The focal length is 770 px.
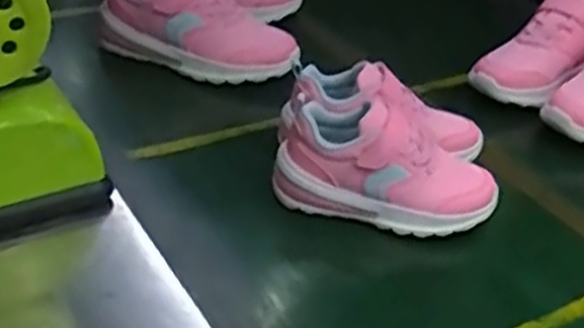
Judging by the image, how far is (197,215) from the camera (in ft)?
2.31

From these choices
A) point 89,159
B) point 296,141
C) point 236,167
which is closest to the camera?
point 89,159

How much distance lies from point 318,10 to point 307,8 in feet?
0.07

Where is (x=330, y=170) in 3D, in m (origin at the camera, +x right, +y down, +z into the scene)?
(0.033, 0.006, 0.662)

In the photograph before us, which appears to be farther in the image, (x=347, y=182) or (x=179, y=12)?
(x=179, y=12)

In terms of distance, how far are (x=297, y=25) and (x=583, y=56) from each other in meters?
0.47

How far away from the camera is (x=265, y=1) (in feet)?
3.28

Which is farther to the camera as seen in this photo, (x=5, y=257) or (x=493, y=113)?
(x=493, y=113)

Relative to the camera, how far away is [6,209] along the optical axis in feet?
1.94

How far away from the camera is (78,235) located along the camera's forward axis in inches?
25.25

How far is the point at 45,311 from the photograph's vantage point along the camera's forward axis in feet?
2.22

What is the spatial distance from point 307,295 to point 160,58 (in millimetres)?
347

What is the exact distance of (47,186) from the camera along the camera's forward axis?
0.60m

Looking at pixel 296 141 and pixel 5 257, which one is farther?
pixel 296 141

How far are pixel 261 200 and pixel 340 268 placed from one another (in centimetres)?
9.8

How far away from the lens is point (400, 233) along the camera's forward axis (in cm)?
68.3

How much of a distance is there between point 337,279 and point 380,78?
0.624 feet

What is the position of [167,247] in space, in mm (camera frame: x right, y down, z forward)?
(-106, 71, 654)

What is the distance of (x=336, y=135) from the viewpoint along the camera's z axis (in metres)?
0.70

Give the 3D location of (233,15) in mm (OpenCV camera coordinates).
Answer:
(-66, -168, 864)

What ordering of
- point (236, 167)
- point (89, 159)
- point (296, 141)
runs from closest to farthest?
point (89, 159) < point (296, 141) < point (236, 167)

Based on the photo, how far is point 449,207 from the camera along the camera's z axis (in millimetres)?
672

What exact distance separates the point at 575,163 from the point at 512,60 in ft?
0.46
